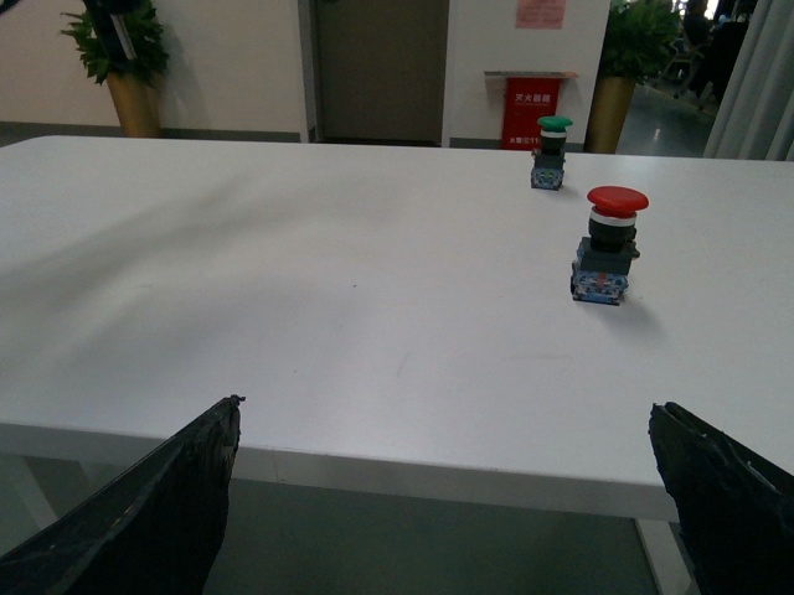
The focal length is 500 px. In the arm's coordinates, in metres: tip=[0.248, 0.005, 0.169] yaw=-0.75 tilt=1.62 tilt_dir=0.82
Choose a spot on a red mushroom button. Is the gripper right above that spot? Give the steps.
Red mushroom button: pixel (608, 248)
Spot straight below the gripper: below the picture
Offset right in the picture: about 0.128 m
Offset up in the picture: about 0.226 m
Picture right, in the arm's axes = (cos(yaw), sin(yaw)) = (cos(-0.75), sin(-0.75)) = (0.732, -0.682)
Picture up, in the arm's axes = (-sin(yaw), cos(yaw)) = (0.682, 0.732)
Move = offset right * picture right + offset up * picture up = 0.128 * (0.732, -0.682) + 0.226 * (0.682, 0.732) = (0.248, 0.078) m
New position = tip + move = (0.248, 0.005) + (0.248, 0.078) = (0.496, 0.083) m
Length of the move = sqrt(0.248^2 + 0.078^2) = 0.260 m
Lined up (within 0.02 m)? 0.260 >= 0.02, so no
